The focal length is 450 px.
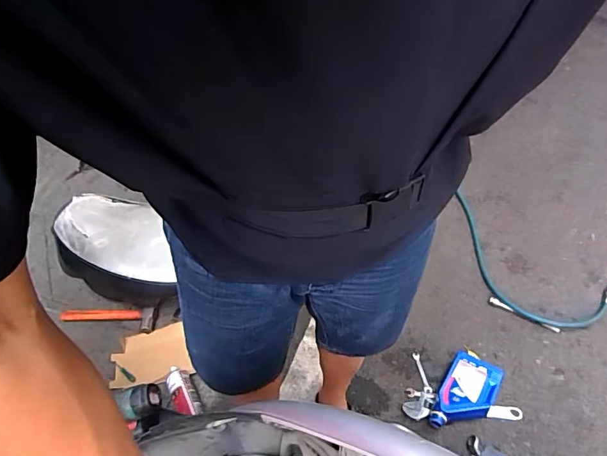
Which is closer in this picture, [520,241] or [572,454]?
[572,454]

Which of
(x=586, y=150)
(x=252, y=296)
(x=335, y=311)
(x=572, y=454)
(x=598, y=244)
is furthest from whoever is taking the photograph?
(x=586, y=150)

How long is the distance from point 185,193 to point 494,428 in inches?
43.19

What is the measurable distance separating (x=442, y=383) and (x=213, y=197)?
3.351ft

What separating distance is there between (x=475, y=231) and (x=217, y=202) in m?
1.366

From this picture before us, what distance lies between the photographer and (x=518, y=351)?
126.4 cm

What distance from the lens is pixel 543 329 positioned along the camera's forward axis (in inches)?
51.38

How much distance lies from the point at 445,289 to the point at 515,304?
0.203m

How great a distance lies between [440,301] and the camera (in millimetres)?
1395

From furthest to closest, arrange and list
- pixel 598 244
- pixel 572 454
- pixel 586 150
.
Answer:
pixel 586 150
pixel 598 244
pixel 572 454

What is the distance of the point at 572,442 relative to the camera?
1.102 metres

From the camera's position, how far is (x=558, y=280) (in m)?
1.414

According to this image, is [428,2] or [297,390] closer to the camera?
[428,2]

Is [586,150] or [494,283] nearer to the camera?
[494,283]

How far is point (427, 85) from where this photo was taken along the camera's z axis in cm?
23.7

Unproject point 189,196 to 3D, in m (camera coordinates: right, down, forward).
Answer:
(-0.089, -0.024, 0.344)

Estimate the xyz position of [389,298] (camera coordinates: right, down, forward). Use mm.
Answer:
(133, 109, 703)

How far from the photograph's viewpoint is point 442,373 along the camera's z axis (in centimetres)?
122.4

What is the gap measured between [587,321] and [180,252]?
1.242 m

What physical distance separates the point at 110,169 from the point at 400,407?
1.108 meters

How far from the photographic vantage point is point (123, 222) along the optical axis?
1.318m

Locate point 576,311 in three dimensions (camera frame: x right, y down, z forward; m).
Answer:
(0.798, 0.244, 1.329)

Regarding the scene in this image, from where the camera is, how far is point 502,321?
1.337 metres
